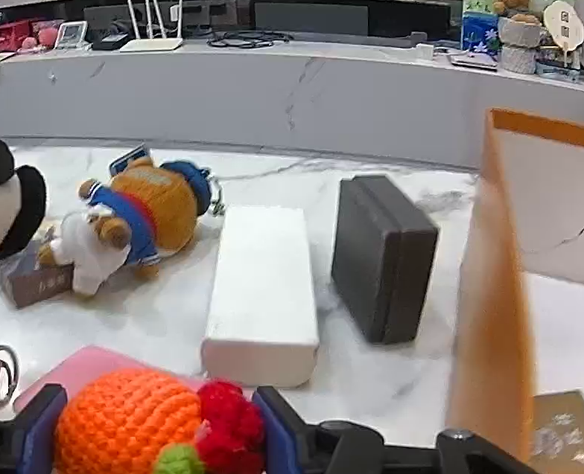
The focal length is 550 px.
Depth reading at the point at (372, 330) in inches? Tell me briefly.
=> I'd say 11.7in.
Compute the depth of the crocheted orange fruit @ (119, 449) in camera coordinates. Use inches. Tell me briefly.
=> About 3.9in from the camera.
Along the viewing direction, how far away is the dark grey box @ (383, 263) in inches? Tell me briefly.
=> It's 10.8in away.
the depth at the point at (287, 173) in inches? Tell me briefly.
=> About 19.3in from the camera.
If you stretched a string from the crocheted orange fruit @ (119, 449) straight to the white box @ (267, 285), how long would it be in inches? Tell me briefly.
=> Roughly 8.2in.
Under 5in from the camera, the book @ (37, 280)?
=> no
